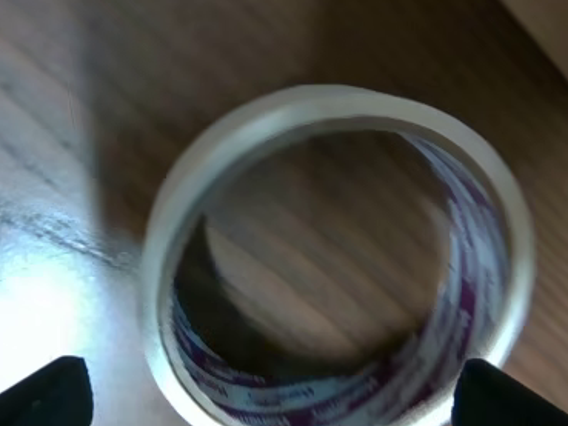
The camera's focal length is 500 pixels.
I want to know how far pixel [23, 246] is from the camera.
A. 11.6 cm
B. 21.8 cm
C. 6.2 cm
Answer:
A
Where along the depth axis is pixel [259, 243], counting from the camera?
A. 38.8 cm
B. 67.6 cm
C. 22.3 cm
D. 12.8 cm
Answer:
D
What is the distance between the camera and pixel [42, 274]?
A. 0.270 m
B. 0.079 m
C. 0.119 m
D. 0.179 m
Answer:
C
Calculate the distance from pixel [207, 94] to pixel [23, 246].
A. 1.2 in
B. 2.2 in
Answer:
B
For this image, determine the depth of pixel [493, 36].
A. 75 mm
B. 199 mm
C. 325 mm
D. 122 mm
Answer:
D
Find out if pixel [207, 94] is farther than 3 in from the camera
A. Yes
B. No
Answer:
A
